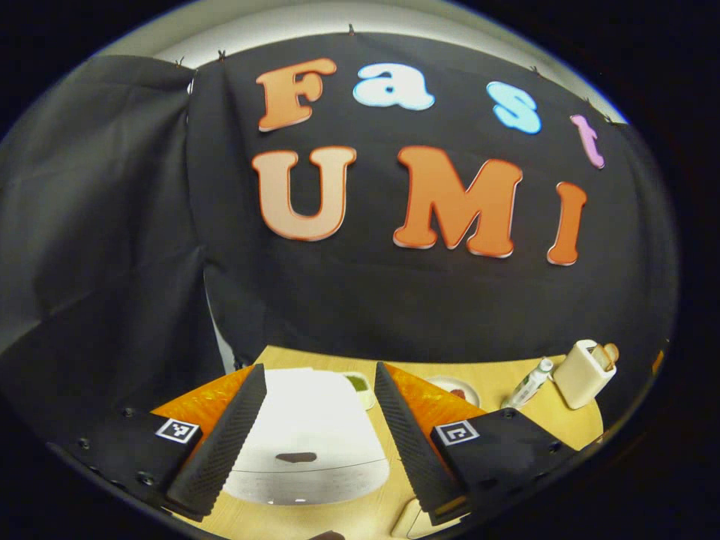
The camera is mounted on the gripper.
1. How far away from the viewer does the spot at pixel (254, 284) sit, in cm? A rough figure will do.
87 centimetres.
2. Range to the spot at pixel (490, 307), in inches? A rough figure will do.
25 inches.
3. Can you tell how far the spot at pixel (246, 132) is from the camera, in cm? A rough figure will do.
63 centimetres.
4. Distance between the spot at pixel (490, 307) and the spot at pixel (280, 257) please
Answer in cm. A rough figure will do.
69 centimetres.
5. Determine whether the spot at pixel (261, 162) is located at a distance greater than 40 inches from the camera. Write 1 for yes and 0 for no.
0
